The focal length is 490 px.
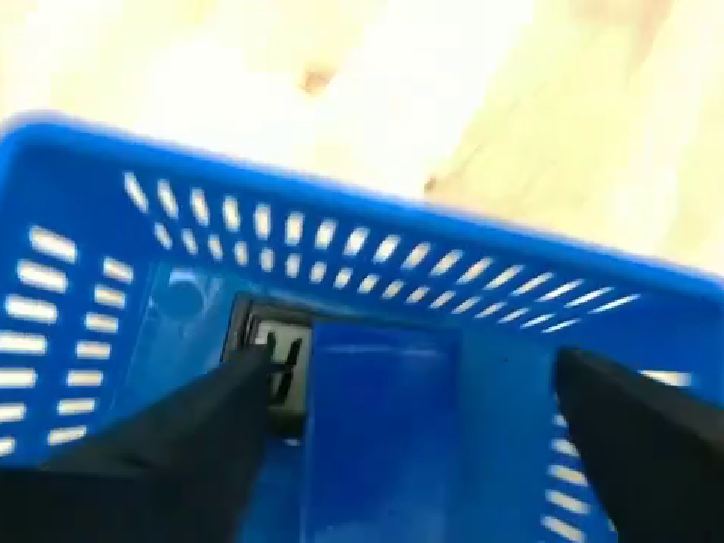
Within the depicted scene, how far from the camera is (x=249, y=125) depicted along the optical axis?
0.542ft

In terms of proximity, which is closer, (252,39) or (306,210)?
(306,210)

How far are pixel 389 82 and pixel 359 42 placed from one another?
0.018m

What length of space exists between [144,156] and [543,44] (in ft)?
0.517

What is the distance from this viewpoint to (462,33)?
0.182 metres

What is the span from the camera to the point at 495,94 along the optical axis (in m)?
0.178

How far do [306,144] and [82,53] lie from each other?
81 mm

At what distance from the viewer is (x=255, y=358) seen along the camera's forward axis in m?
0.100

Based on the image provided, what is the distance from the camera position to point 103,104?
161 millimetres

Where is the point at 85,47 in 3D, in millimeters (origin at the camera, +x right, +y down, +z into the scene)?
(-93, -75, 164)

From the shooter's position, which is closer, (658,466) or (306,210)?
(658,466)

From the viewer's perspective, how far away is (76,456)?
0.060 metres

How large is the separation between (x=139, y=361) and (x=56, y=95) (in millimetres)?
92

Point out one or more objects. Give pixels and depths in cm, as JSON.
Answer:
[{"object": "blue block", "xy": [388, 438], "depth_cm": 13.4}, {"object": "blue basket", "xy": [77, 272], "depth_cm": 11.6}]

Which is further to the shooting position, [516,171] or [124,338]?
[516,171]

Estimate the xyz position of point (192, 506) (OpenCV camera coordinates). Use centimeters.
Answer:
(-2.4, 3.4, 6.9)

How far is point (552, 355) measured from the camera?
15.4 centimetres

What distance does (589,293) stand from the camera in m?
0.115
